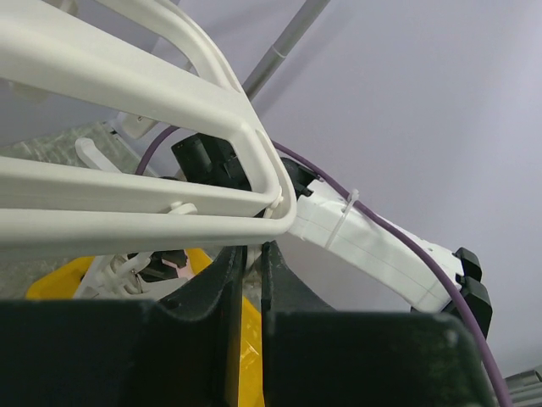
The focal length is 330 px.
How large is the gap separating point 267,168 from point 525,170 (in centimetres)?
53.9

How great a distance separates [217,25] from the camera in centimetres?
57.2

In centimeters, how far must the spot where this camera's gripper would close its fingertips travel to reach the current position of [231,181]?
22.7

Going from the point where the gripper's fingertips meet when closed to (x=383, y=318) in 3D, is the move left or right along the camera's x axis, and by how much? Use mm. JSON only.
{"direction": "right", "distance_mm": 17}

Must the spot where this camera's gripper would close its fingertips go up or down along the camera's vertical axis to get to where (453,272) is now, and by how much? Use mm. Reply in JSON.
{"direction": "down", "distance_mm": 47}

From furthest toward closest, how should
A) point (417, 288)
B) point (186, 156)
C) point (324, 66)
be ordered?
point (324, 66) → point (186, 156) → point (417, 288)

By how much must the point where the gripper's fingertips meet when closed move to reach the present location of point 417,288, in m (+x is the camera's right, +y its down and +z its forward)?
(0.151, 0.064, 0.174)

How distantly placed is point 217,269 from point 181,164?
12.04 inches

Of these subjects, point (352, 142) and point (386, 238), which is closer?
point (386, 238)

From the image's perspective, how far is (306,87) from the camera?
56.8cm

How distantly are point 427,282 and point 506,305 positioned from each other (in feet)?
1.415

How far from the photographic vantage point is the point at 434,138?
0.534m

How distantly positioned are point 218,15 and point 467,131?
0.452 meters

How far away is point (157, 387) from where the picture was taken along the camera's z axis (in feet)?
0.116

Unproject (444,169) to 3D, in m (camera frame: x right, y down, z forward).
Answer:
(0.291, -0.061, 0.549)

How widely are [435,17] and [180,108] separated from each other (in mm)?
497

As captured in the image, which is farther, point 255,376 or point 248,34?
point 248,34

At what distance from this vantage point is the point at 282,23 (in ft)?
1.766

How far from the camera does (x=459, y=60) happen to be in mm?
480

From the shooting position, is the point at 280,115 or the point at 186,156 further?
the point at 280,115

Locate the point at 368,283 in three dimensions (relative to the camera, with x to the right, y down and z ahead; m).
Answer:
(0.206, 0.162, 0.687)

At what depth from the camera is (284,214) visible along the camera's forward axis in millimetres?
147

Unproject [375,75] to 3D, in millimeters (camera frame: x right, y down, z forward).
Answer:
(168, -208, 525)

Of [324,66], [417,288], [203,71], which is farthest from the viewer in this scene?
[324,66]

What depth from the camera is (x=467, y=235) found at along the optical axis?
0.583 meters

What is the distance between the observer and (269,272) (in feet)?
0.332

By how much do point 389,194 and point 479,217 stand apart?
0.154 metres
